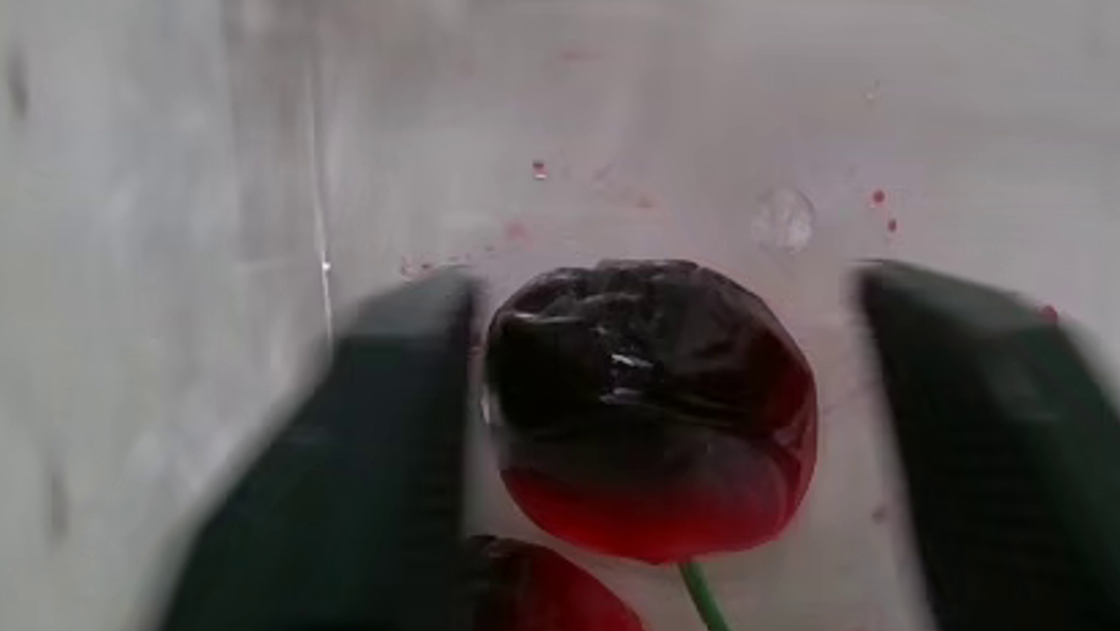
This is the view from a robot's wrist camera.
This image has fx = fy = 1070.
For the dark cherry at (651,405), the width is 2.9 cm.
Between the thin green stem at (706,605) and the dark cherry at (651,405), the object deeper in the scene is the thin green stem.
